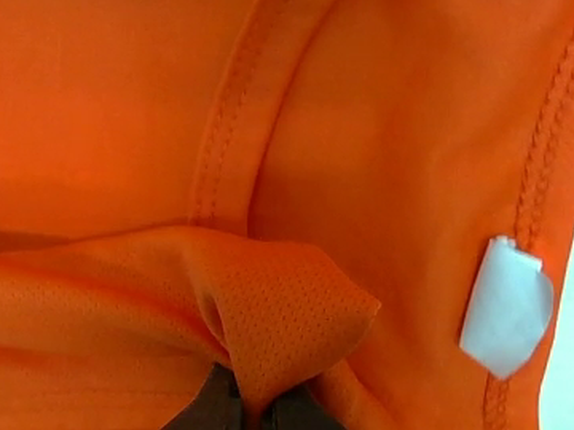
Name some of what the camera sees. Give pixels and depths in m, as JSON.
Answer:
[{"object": "small white label", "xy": [506, 304], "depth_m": 0.133}, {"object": "orange t-shirt", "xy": [24, 42], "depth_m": 0.148}]

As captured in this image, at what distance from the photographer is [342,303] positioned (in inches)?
4.63

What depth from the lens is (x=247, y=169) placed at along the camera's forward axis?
0.140m

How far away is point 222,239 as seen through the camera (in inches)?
5.25

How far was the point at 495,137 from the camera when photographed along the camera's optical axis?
0.129 m

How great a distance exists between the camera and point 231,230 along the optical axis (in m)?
0.142

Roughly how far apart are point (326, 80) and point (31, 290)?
81 mm

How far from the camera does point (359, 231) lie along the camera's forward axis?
0.454 feet

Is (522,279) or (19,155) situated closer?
(522,279)

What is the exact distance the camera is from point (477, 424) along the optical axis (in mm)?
139

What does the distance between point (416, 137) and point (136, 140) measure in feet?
0.210

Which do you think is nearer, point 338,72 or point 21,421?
point 338,72

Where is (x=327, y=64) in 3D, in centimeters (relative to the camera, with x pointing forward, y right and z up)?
(13.5, 0.8, 3.1)

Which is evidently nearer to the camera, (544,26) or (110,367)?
(544,26)

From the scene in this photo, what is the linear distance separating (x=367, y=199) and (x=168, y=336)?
0.053 m

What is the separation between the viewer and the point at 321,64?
0.444 ft

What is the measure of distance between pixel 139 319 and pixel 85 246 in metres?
0.025

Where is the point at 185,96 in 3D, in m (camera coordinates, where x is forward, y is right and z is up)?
(0.143, -0.023, 0.027)
